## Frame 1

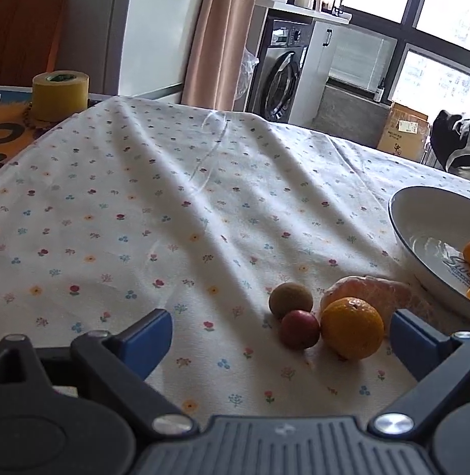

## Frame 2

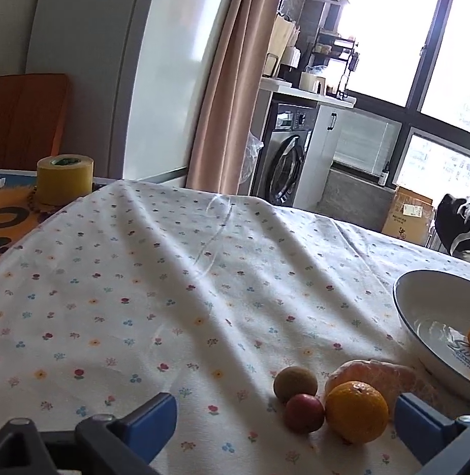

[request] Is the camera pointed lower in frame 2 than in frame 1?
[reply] no
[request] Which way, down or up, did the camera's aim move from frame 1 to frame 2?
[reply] up
